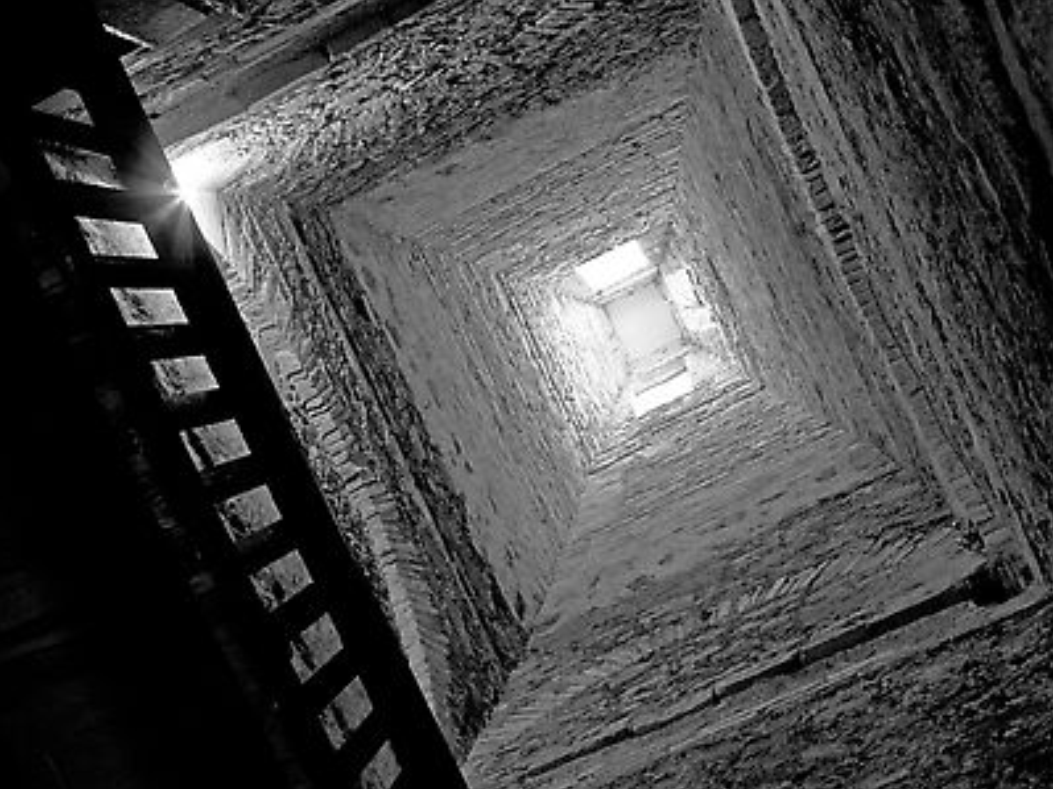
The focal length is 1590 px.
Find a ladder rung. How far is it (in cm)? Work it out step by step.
Position in the image: (117, 201)
Edges: (59, 196), (180, 207)
Size in the image = √((180 − 59)² + (207 − 196)²) = 121 px
Physical size ≈ 34.8 cm
Depth = focal length × physical size ÷ size in the image = 1590 × 34.8 ÷ 121 = 457.3 cm
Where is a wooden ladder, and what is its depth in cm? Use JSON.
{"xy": [262, 468], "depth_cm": 499.0}
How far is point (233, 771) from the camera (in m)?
4.025
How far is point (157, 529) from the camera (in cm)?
404.6
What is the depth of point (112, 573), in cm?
399.3
